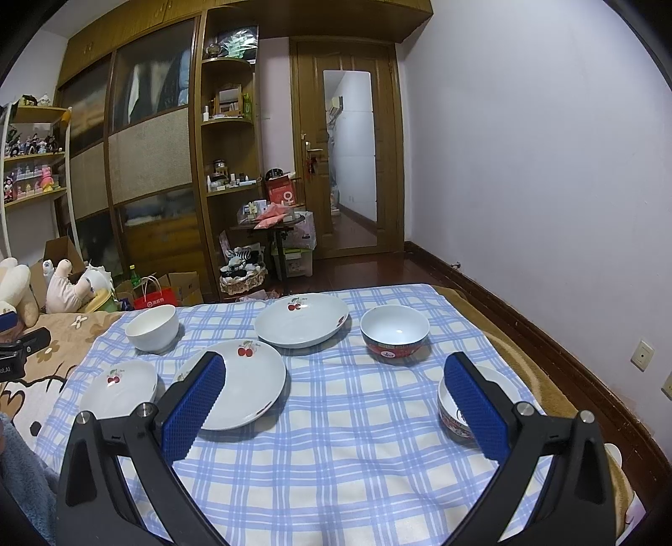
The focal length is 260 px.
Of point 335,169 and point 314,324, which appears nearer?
point 314,324

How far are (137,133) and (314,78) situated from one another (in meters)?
1.392

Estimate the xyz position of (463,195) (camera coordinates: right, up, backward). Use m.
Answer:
(0.796, 0.517, -1.422)

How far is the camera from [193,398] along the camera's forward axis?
0.074 meters

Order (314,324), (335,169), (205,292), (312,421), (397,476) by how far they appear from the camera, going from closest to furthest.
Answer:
(397,476) < (312,421) < (314,324) < (205,292) < (335,169)

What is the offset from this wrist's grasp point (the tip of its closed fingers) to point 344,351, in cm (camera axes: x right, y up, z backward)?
(1.3, -8.5, -29.0)

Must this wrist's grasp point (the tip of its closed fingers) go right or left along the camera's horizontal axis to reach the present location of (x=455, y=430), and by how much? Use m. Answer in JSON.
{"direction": "right", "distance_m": 0.130}

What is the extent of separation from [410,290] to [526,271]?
2.722 ft

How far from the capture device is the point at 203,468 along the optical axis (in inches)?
8.70

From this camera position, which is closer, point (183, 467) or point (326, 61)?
point (183, 467)

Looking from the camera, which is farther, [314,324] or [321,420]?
[314,324]

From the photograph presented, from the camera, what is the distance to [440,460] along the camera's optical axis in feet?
0.715

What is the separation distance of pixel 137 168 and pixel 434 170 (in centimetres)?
201.5

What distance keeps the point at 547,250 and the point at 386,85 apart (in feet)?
6.006

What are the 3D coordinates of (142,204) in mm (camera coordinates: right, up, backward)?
(-1268, 486, -1307)

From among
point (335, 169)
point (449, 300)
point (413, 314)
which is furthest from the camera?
point (335, 169)

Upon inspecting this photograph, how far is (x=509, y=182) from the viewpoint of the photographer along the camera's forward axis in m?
1.012

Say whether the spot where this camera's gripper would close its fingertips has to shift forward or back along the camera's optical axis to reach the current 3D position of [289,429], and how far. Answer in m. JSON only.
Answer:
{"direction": "forward", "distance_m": 0.150}

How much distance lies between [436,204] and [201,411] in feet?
6.390

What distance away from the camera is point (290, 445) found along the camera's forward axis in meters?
0.258

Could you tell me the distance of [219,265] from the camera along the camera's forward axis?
1.488 metres

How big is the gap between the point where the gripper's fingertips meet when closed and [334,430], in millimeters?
208

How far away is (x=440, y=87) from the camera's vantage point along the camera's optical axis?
1.309m

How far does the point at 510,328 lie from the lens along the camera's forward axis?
109.2cm

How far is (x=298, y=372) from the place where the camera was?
0.369 meters

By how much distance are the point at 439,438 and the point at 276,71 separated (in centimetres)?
234.1

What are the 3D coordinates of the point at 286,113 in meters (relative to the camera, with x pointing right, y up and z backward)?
(-0.382, 1.288, -1.709)
